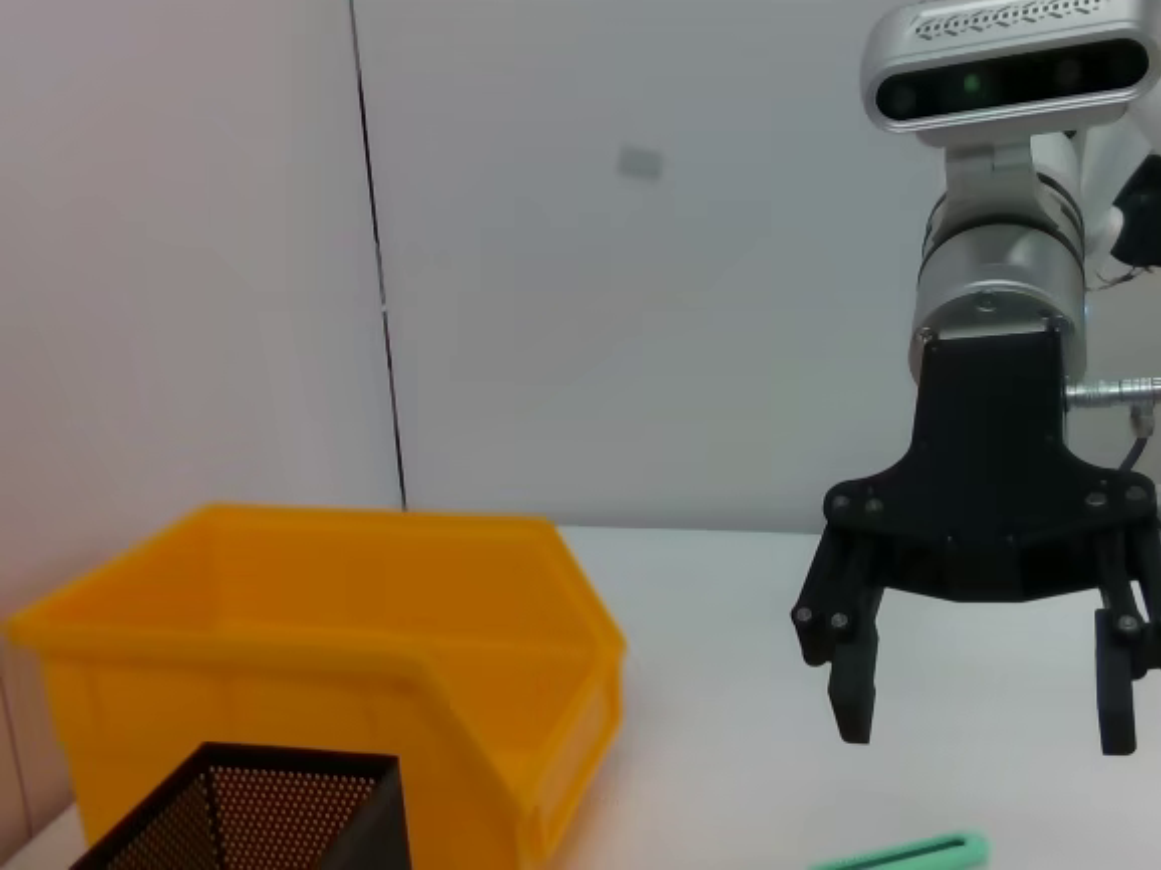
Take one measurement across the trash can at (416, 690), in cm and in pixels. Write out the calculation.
Real size ≈ 24.4 cm
Endpoints: (43, 673), (620, 700)
Size in pixels = √((620 − 43)² + (700 − 673)²) = 578 px
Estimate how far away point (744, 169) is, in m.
0.837
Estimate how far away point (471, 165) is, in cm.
86.9
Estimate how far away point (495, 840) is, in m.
0.468
